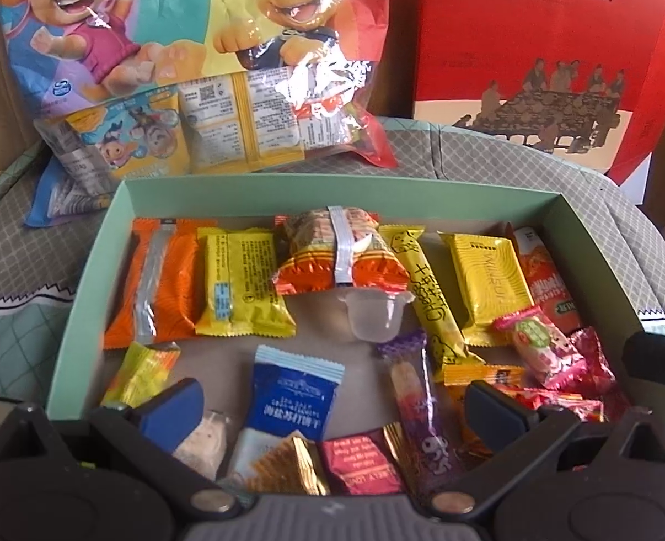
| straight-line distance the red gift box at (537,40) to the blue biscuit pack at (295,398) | 0.442 m |
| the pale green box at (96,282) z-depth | 0.229 m |
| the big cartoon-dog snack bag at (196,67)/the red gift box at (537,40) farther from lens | The red gift box |
